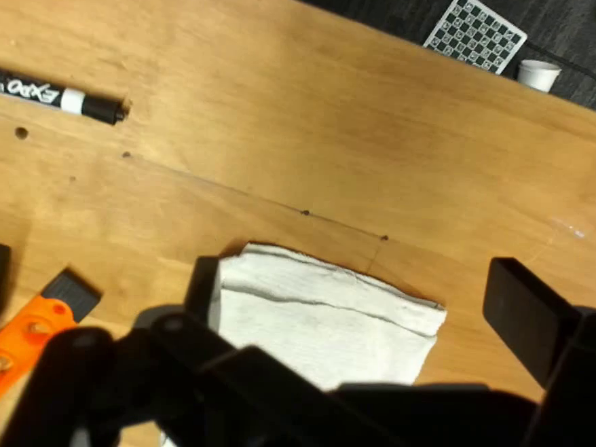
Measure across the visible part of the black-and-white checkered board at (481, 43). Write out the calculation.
True size ≈ 21.9 cm
Edge pixels: (441, 16), (509, 63)
Size in pixels = √((509 - 441)² + (63 - 16)²) = 83 px
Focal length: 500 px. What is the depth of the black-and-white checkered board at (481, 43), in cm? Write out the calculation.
Depth = focal length · true size / size in pixels = 500 · 21.9 / 83 = 131.9 cm
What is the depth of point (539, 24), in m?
1.264
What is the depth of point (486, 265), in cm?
40.9
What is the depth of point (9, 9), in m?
0.341
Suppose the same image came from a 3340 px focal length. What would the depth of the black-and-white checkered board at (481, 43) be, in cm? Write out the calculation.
Depth = focal length · true size / size in pixels = 3340 · 21.9 / 83 = 881.3 cm
